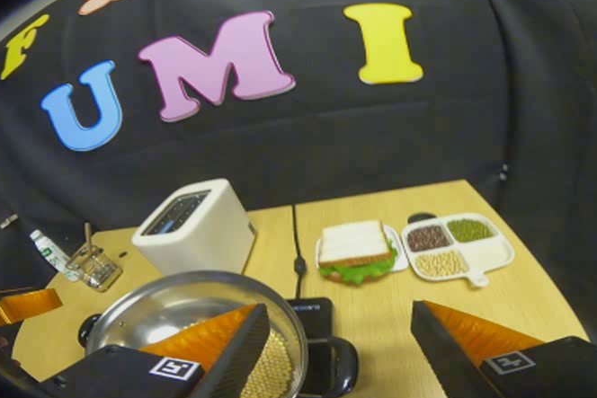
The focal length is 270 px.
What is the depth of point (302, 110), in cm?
57.0
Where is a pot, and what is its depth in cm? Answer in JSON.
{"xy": [188, 297], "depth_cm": 29.1}
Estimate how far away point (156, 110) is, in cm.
51.2
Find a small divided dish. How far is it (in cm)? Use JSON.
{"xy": [432, 242], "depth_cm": 40.6}
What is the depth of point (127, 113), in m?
0.492
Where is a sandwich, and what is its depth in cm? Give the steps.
Position in the image: (356, 251)
Endpoints: (319, 258), (395, 248)
Size in the image = √((395 - 319)² + (258 - 248)²) = 77 px
Real size ≈ 10.8 cm
Depth = focal length · real size / size in the image = 270 · 10.8 / 77 = 37.9 cm
